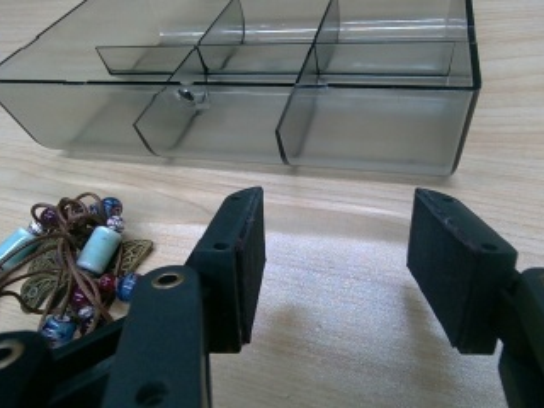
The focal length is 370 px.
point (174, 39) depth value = 24.7 cm.
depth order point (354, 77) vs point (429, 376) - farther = Point (354, 77).
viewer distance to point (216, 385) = 10.5 cm.
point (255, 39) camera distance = 22.6 cm.
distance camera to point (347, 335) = 10.6 cm.
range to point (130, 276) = 12.5 cm.
